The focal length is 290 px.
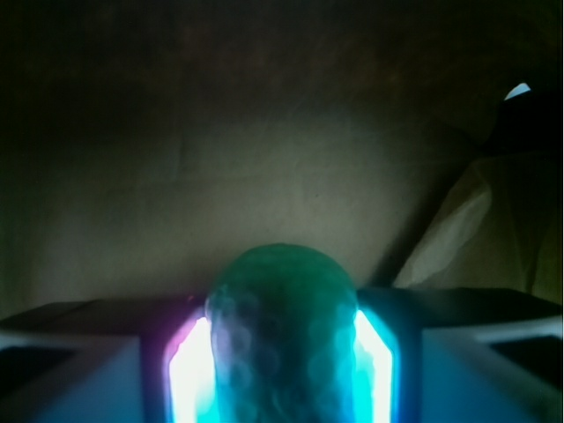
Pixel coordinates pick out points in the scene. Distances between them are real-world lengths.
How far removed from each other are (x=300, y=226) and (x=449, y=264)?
4.5 cm

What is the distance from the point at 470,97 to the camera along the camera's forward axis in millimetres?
80

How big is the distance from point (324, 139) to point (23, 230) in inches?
3.25

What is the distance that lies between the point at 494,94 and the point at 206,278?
0.320ft

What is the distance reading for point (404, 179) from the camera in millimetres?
87

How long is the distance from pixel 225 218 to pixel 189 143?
0.075 feet

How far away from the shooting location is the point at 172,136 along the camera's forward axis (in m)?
0.079

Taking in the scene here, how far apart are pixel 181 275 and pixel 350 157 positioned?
5.8 centimetres

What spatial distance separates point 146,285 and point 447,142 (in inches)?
3.77

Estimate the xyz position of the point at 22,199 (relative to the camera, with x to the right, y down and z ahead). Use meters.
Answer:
(-0.061, -0.004, 0.068)

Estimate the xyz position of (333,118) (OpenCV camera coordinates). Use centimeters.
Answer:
(1.9, -2.8, 8.2)

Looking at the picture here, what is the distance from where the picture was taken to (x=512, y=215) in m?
0.086

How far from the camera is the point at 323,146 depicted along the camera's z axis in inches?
3.30

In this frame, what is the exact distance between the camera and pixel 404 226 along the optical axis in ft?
0.285

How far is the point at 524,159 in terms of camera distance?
0.082m

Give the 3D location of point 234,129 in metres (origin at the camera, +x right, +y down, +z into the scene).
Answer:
(-0.009, -0.024, 0.080)

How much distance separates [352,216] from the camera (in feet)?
0.282

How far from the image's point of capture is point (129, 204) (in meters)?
0.075
